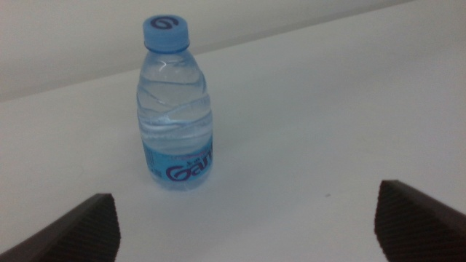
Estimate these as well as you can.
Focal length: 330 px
The estimated width of the bottle is 6 centimeters.
